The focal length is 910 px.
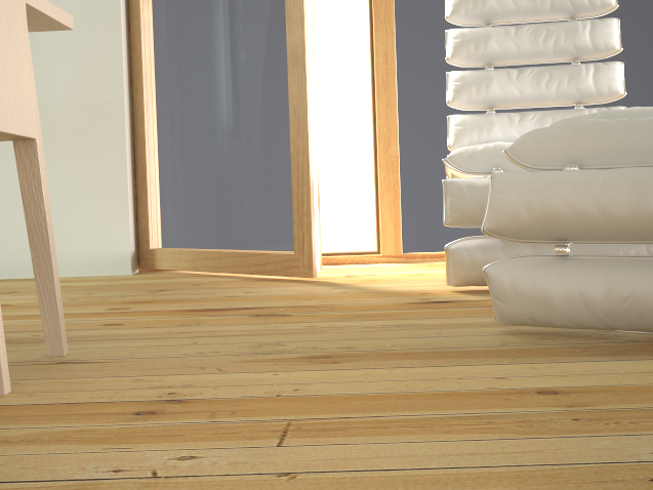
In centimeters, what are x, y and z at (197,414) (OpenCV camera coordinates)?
(-16, 21, 115)

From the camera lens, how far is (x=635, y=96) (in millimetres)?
3478

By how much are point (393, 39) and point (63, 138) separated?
4.23ft

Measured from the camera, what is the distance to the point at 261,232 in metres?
2.97

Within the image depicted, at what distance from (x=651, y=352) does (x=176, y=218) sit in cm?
212

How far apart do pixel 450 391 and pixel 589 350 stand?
0.38 m

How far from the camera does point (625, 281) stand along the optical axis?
155 cm

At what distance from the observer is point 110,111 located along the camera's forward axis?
330 cm

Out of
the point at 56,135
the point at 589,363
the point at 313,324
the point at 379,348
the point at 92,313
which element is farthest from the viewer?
the point at 56,135

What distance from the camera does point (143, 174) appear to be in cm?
340

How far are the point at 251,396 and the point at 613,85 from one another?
6.84 ft

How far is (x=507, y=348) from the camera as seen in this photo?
1557 millimetres

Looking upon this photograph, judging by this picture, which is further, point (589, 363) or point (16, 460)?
point (589, 363)

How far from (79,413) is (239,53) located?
79.3 inches

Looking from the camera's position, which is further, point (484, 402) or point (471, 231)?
point (471, 231)

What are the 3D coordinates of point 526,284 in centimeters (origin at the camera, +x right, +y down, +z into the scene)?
(36, 7, 165)

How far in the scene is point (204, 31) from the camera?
311 cm

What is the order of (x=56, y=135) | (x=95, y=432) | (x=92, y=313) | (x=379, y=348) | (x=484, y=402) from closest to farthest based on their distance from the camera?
(x=95, y=432) → (x=484, y=402) → (x=379, y=348) → (x=92, y=313) → (x=56, y=135)

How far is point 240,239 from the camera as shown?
10.0 feet

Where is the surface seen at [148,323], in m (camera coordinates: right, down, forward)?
(-0.40, 0.17, 2.01)

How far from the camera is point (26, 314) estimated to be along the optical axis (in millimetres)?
2245

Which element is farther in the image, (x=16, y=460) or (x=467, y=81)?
(x=467, y=81)

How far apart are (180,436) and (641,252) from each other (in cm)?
160
